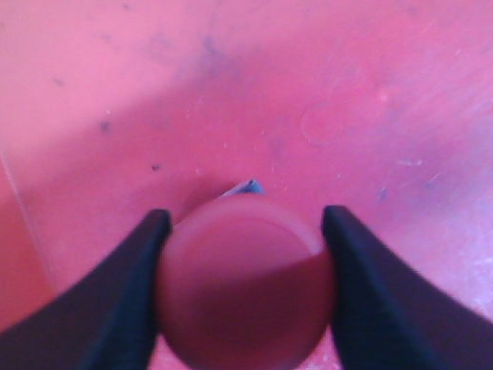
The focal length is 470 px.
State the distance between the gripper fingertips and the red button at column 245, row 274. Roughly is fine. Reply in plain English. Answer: Measured at the fingertips, my distance to the red button at column 245, row 274 is 2 centimetres.
